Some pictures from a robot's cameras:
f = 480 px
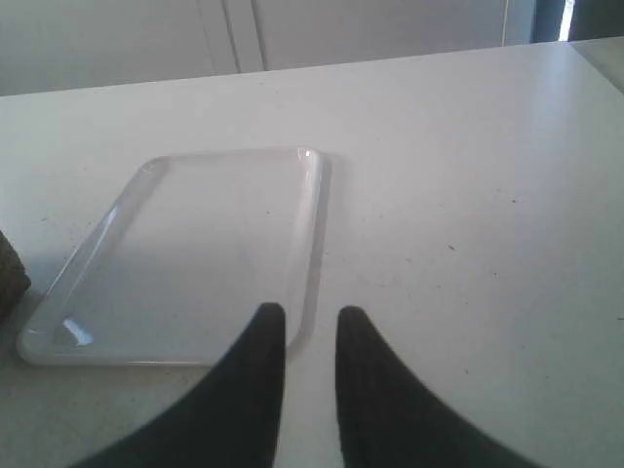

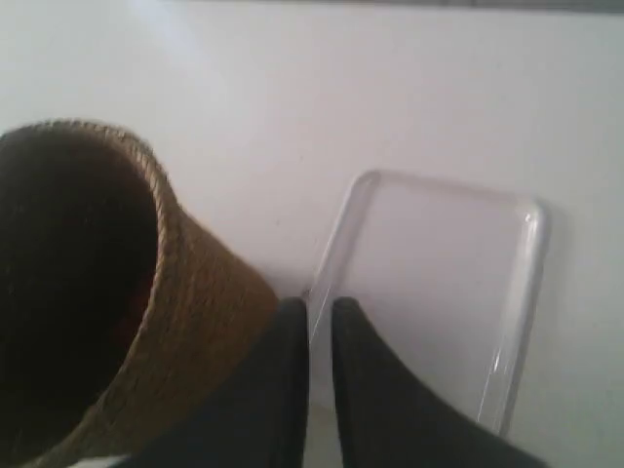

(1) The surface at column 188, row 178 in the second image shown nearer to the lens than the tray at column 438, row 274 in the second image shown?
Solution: no
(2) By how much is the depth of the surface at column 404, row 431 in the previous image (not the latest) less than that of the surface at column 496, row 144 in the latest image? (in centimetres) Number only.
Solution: 45.4
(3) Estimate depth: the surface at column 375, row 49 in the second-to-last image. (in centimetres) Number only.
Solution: 69.9
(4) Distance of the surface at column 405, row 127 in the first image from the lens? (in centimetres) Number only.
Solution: 51.4
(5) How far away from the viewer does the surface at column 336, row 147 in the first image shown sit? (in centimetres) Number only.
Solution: 50.3
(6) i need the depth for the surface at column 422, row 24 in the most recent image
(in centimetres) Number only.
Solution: 62.5
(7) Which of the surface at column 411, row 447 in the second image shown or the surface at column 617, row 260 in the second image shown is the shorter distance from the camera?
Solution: surface at column 411, row 447 in the second image shown
